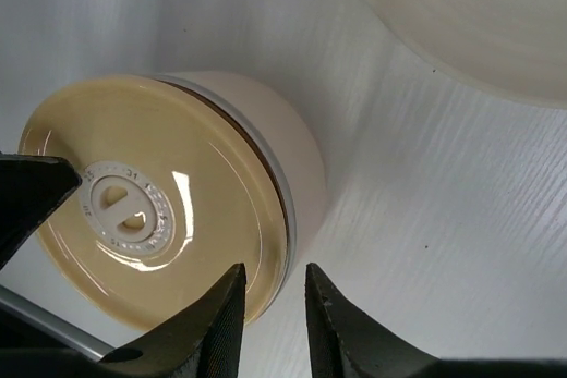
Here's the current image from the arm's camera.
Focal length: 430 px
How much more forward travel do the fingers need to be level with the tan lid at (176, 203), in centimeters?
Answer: 2.7
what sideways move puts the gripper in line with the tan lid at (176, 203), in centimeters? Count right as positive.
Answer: -3.7
